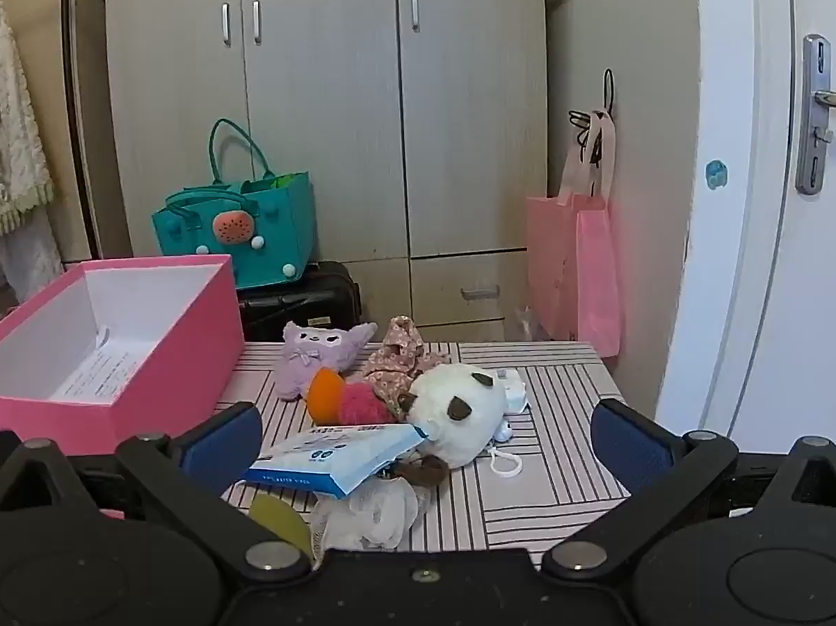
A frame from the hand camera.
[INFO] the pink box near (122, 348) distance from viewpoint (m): 0.543
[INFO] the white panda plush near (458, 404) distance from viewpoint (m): 0.366
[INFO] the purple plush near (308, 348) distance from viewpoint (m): 0.496
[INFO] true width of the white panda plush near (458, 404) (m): 0.074
